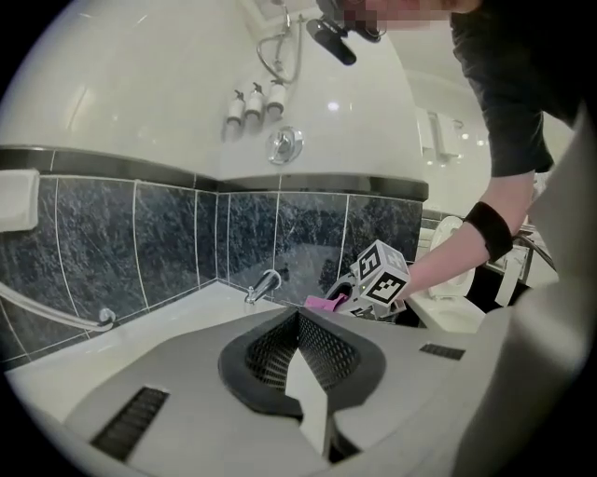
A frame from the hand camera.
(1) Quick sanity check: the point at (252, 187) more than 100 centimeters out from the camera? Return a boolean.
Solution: false
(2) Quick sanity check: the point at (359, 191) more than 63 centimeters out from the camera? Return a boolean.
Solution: false
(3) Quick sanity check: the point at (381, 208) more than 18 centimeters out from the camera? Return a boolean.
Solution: true
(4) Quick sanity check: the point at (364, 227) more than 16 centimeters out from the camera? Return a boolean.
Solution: true
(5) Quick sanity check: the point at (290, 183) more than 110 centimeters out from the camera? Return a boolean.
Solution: false
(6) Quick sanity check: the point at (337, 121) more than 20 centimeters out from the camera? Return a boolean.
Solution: true
